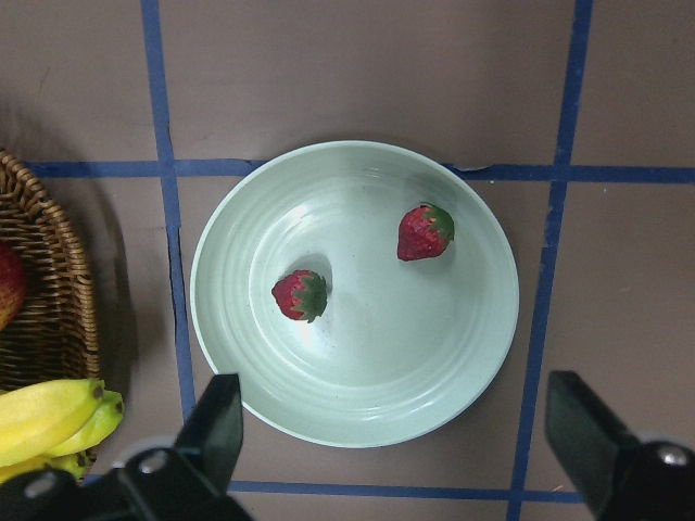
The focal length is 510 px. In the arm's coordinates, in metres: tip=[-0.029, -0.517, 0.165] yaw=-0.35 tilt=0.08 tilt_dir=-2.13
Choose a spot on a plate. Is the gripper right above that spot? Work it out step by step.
Plate: pixel (456, 369)
Where the gripper would land: (384, 248)
Gap right in the picture ≈ 0.047 m
Gap up in the picture ≈ -0.081 m
Picture right, in the arm's axes = (cos(yaw), sin(yaw)) = (cos(-0.35), sin(-0.35)) = (0.939, -0.343)
Picture up, in the arm's axes = (-sin(yaw), cos(yaw)) = (0.343, 0.939)
Move = gap right × picture right + gap up × picture up = 0.047 × (0.939, -0.343) + (-0.081) × (0.343, 0.939) = (0.016, -0.092) m
Goal = tip + move = (-0.029, -0.517) + (0.016, -0.092) = (-0.013, -0.609) m
Length of the move = √(0.016² + (-0.092)²) = 0.093 m
Lined up (within 0.02 m)? 0.093 ≥ 0.02, so no
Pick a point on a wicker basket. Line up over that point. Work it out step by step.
Wicker basket: pixel (53, 283)
Where the gripper would land: (384, 248)
Gap right in the picture ≈ -0.211 m
Gap up in the picture ≈ -0.020 m
Picture right, in the arm's axes = (cos(yaw), sin(yaw)) = (cos(-0.35), sin(-0.35)) = (0.939, -0.343)
Picture up, in the arm's axes = (-sin(yaw), cos(yaw)) = (0.343, 0.939)
Move = gap right × picture right + gap up × picture up = -0.211 × (0.939, -0.343) + (-0.020) × (0.343, 0.939) = (-0.205, 0.054) m
Goal = tip + move = (-0.029, -0.517) + (-0.205, 0.054) = (-0.234, -0.463) m
Length of the move = √((-0.205)² + 0.054²) = 0.212 m
Lined up before the move (within 0.02 m)? 0.212 ≥ 0.02, so no
